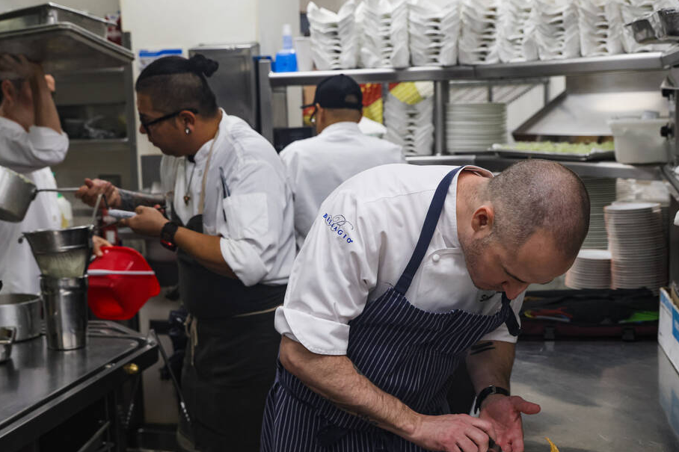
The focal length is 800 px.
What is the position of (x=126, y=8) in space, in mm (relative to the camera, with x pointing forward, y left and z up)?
(4255, 1136, 1157)

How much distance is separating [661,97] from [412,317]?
2.80 meters

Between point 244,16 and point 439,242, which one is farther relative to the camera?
point 244,16

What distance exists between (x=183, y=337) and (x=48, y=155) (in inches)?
37.6

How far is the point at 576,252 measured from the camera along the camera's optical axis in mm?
1365

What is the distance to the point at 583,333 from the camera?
2.73 metres

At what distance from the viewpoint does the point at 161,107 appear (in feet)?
8.24

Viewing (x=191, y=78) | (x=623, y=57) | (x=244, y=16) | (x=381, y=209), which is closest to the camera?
(x=381, y=209)

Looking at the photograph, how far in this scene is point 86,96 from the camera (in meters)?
4.72

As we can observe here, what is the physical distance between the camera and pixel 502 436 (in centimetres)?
163

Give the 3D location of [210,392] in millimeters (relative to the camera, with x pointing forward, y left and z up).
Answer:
(2617, 426, -550)

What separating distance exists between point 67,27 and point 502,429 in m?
1.58

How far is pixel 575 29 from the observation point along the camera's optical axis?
3437 mm

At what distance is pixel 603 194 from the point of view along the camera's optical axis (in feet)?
11.9

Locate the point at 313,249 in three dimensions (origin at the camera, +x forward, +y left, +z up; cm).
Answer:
(150, 5, -4)

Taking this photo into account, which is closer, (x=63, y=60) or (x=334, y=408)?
(x=334, y=408)

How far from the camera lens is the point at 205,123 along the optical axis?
2568 mm

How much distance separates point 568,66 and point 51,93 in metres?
2.81

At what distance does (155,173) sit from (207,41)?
0.75m

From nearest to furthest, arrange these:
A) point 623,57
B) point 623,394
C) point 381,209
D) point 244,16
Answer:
point 381,209
point 623,394
point 623,57
point 244,16

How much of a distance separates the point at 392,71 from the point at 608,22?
1007 mm

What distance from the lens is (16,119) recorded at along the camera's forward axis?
3.26 m
